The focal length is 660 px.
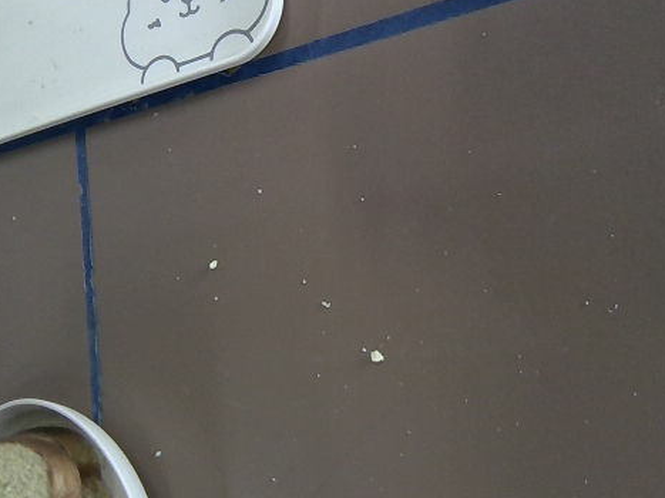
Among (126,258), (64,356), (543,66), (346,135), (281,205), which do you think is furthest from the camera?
(64,356)

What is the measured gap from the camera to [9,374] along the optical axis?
1.605ft

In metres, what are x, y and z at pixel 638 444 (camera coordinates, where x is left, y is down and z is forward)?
(-0.123, 0.079, 0.262)

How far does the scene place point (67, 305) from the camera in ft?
1.488

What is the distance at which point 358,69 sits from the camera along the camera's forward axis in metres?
0.329

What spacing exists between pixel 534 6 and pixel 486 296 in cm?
13.1

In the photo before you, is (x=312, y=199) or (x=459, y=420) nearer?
(x=459, y=420)

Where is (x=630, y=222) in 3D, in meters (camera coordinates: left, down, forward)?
(-0.122, -0.011, 0.261)

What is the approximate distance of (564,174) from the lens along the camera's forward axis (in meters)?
0.275

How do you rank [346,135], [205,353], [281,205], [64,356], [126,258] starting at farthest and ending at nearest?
[64,356] > [126,258] > [205,353] > [281,205] > [346,135]

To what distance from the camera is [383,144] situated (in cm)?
32.2

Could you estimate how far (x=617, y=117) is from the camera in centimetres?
26.3

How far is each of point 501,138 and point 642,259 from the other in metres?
0.079

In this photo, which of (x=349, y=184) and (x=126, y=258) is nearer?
(x=349, y=184)

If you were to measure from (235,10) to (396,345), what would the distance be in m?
0.206

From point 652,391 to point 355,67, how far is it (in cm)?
20.3

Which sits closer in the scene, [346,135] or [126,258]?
[346,135]

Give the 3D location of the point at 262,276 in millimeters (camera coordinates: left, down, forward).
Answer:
(38, 15, 365)

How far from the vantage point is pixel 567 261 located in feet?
0.905

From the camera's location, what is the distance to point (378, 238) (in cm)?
32.5

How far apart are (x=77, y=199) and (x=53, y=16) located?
0.422ft

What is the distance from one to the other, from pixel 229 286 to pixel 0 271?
215mm

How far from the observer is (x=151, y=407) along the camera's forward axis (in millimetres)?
413
